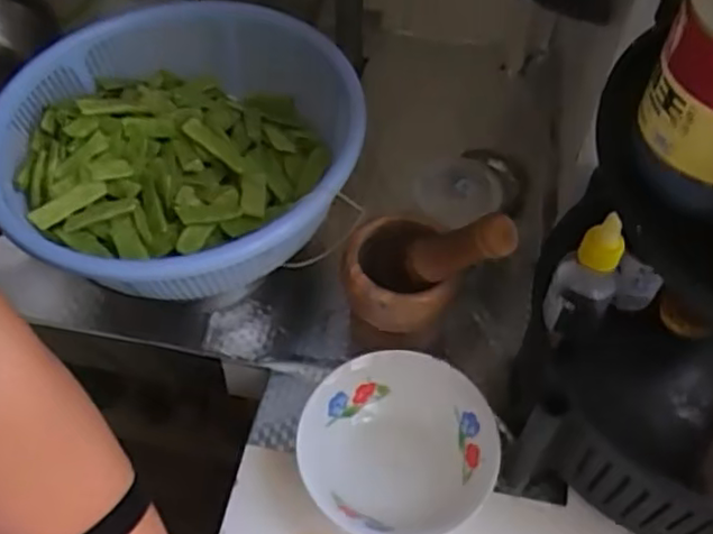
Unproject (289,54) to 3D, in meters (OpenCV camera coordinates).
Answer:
(-0.058, -0.184, 0.611)

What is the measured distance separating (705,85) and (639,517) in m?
0.334

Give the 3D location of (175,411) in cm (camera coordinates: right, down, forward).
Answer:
(-25.7, 20.5, 102.3)

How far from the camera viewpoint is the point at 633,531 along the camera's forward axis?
550mm

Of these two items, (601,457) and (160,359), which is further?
(160,359)

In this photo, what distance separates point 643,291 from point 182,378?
44.2cm

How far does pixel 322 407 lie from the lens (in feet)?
1.904

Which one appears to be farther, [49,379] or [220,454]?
[220,454]

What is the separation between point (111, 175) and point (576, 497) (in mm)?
462

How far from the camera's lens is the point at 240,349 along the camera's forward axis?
0.668 m

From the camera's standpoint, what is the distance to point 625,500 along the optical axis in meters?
0.510

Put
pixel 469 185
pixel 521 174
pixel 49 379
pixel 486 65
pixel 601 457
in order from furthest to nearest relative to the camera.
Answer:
pixel 486 65
pixel 521 174
pixel 469 185
pixel 601 457
pixel 49 379

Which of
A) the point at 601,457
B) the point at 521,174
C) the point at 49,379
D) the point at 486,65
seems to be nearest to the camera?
the point at 49,379

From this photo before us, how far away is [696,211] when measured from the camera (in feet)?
1.235

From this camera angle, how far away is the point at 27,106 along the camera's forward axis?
617 millimetres

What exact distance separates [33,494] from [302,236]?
262mm

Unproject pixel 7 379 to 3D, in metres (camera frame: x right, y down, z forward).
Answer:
(-0.169, 0.054, 0.349)

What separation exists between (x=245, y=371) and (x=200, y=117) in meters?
0.235

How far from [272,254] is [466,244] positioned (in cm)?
14.6

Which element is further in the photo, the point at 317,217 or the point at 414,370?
the point at 414,370

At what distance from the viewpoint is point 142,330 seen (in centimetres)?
67.8

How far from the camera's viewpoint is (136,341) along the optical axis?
670 millimetres

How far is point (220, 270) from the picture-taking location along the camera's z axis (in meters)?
0.520
